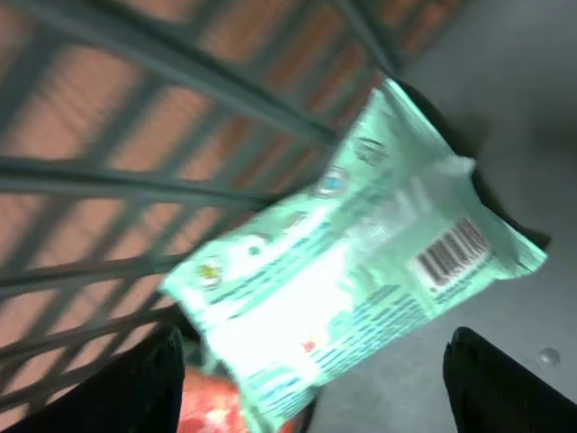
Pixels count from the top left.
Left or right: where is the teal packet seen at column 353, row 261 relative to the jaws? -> right
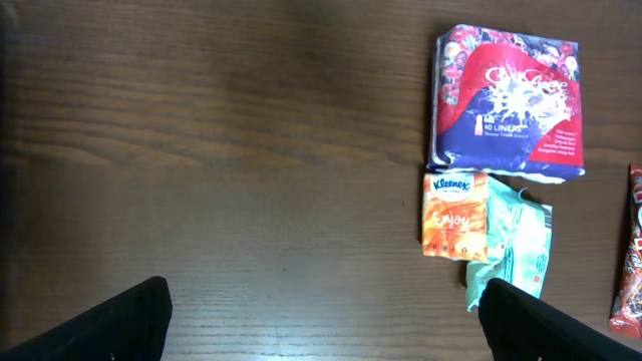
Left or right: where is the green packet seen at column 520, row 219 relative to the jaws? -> right
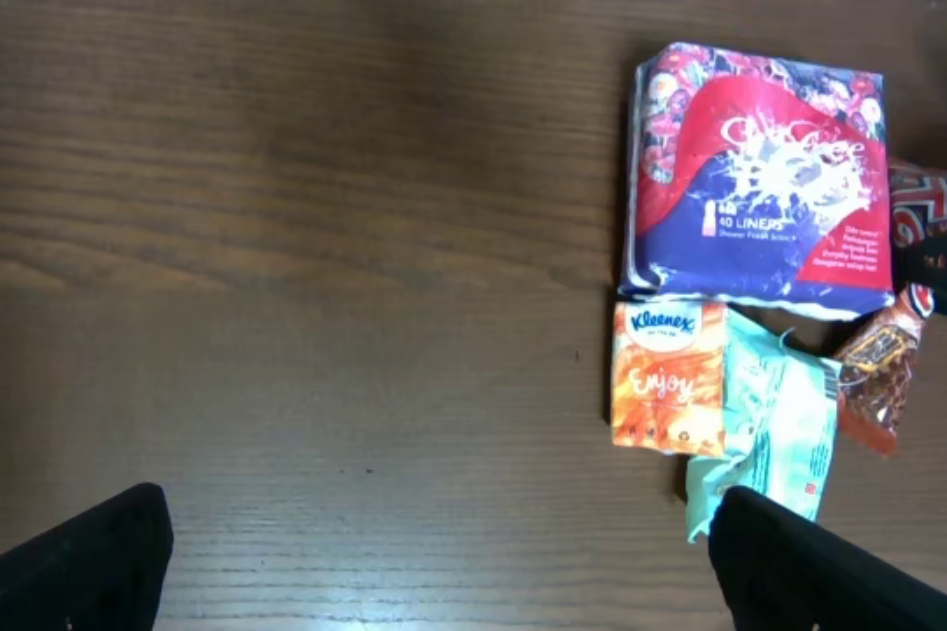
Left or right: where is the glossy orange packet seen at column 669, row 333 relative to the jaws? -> right
